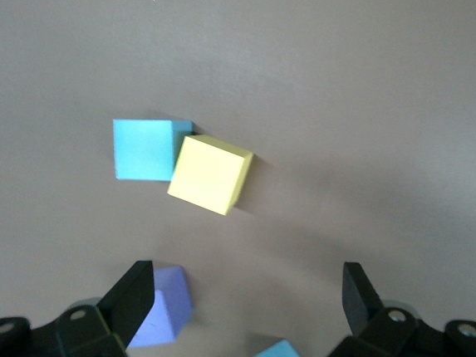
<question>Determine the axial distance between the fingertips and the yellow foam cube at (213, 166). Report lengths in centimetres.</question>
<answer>15.1cm more.</answer>
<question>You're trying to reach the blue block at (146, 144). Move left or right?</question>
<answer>It's left for the blue block at (146, 144).</answer>
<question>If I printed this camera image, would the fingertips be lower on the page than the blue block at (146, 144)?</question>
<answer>Yes.</answer>
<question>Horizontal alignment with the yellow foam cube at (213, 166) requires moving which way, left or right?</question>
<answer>Looks like left.</answer>
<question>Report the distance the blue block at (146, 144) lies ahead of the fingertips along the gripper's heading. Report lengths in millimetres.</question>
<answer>Around 157mm to go.</answer>
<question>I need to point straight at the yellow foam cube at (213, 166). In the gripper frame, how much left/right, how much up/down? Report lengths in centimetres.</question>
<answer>Move 4.3cm to the left and 4.4cm up.</answer>
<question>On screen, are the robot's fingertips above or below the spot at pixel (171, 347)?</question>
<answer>The robot's fingertips appear above the spot at pixel (171, 347) in the shot.</answer>
